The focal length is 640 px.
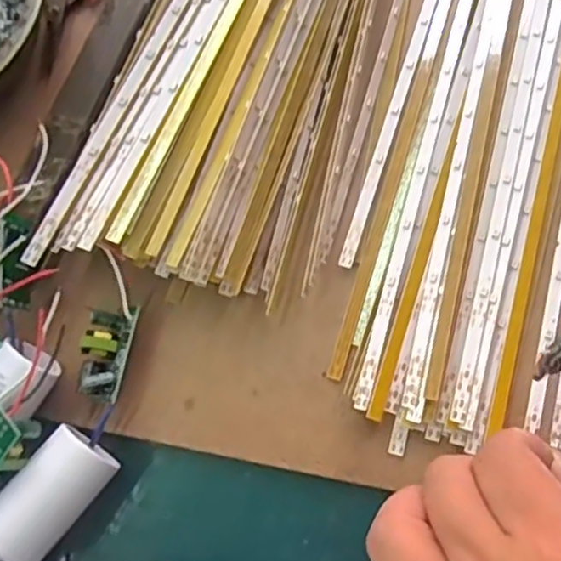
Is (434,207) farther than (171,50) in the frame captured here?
No

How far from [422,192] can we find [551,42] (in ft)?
0.313

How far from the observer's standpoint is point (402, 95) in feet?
0.933

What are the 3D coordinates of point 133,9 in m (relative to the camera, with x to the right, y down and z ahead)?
(-0.068, -0.128, 0.308)

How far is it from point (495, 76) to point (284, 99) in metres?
0.095

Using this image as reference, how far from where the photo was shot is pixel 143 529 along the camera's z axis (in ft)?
0.901

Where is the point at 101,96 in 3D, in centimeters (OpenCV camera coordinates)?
(-7.9, -8.5, 30.3)

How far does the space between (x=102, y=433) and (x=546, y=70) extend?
24.5cm

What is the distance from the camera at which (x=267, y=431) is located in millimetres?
267

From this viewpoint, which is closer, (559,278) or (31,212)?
(559,278)

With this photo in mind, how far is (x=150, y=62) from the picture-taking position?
291mm

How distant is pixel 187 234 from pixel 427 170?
4.10 inches

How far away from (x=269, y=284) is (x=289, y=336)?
24mm

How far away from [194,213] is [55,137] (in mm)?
78

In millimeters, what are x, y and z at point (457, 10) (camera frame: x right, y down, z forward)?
(82, -127, 279)

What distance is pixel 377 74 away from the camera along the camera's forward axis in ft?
0.941

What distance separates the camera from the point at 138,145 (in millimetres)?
280

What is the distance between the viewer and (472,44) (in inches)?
10.81

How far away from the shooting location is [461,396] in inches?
9.62

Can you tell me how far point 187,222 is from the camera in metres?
0.273

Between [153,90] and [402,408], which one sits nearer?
[402,408]
